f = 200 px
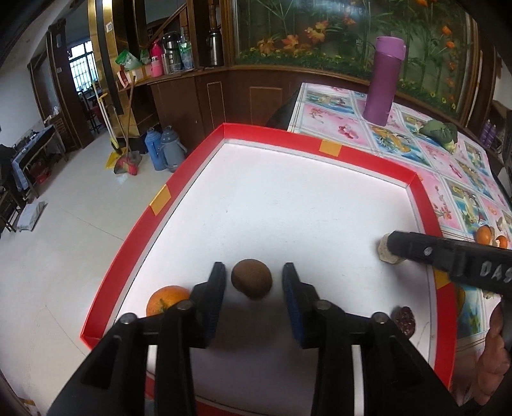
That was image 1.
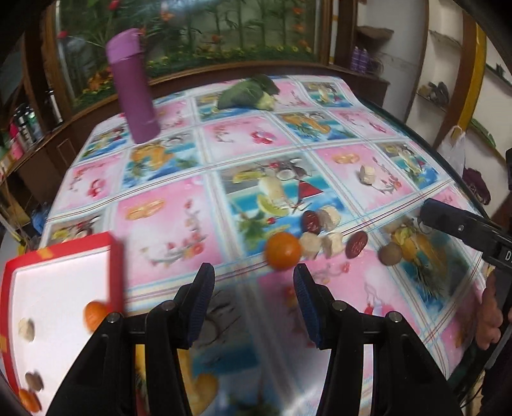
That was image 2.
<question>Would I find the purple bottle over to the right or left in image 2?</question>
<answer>left</answer>
